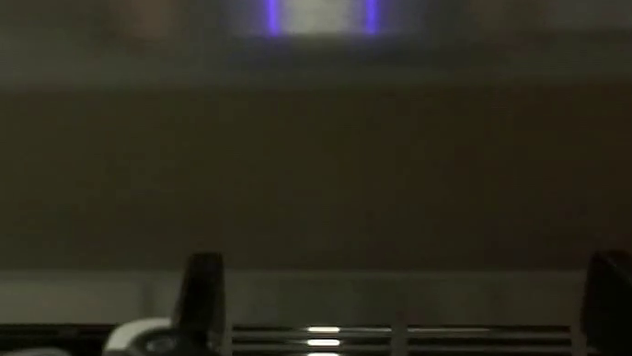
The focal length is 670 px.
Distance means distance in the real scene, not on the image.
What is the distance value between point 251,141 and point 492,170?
0.099 m

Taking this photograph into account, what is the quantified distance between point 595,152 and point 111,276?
0.236 meters

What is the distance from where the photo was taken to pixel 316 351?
0.337 m

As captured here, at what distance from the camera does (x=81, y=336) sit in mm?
338

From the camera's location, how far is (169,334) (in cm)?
11.5

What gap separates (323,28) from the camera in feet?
0.747

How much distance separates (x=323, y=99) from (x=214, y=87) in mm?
39

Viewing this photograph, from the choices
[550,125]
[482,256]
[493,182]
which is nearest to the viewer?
[550,125]

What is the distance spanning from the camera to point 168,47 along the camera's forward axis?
9.20 inches

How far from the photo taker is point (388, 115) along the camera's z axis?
0.254m

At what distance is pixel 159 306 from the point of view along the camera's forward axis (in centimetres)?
34.2

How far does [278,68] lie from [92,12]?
0.066 metres

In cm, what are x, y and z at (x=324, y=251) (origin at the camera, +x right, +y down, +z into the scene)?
(0.4, 3.7, 33.2)

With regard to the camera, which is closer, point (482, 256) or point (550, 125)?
point (550, 125)

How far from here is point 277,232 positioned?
12.55 inches

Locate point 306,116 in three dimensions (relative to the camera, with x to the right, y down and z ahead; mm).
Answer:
(-4, -23, 254)

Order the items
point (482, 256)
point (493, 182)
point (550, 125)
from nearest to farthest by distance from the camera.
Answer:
point (550, 125), point (493, 182), point (482, 256)

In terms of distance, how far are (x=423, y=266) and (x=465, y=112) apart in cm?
11.4

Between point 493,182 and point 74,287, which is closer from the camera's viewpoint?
point 493,182

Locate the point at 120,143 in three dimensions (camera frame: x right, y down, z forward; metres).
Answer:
(-0.078, -0.014, 0.265)

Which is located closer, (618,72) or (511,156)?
(618,72)

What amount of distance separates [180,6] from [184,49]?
0.57 inches

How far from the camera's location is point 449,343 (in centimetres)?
33.8
